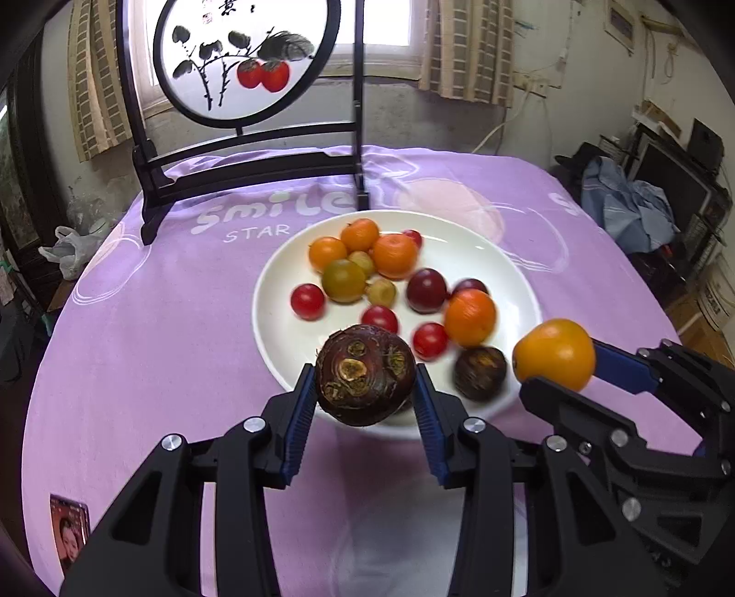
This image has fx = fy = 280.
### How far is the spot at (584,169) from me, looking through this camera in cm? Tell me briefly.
Seen from the camera, the spot at (584,169) lies at a depth of 75.5 centimetres.

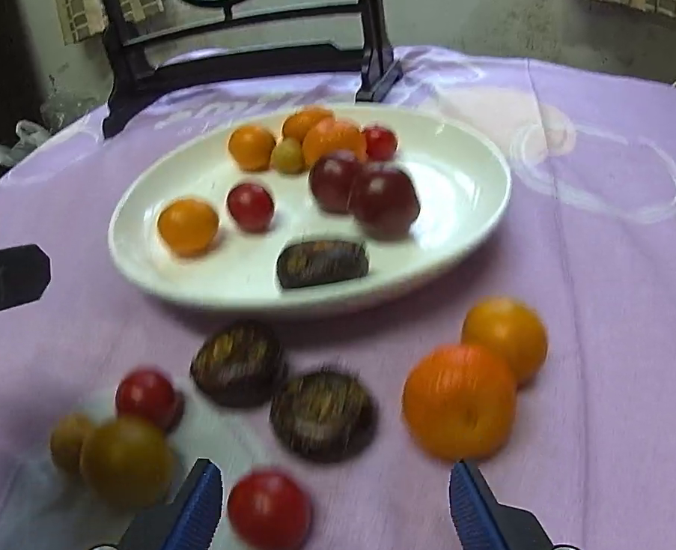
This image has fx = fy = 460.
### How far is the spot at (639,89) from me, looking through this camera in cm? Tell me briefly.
Seen from the camera, the spot at (639,89) lies at a depth of 43.8 centimetres.

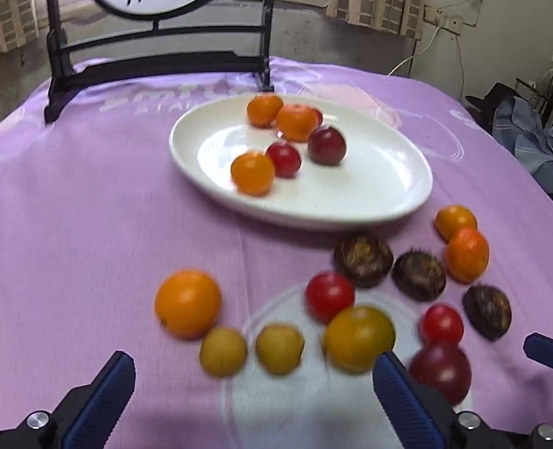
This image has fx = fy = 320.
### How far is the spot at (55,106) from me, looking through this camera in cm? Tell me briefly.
Seen from the camera, the spot at (55,106) lies at a depth of 38.6 centimetres.

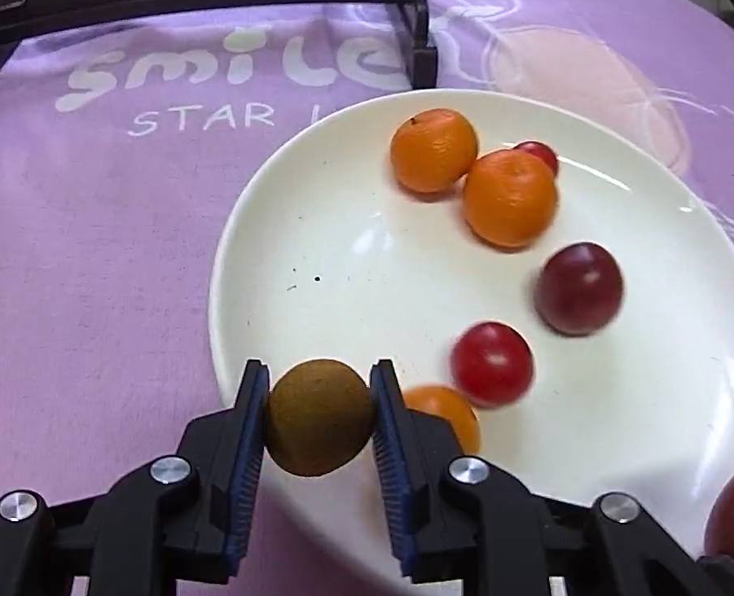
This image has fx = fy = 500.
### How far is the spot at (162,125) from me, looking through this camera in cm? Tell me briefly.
Seen from the camera, the spot at (162,125) lies at a depth of 25.9 centimetres.

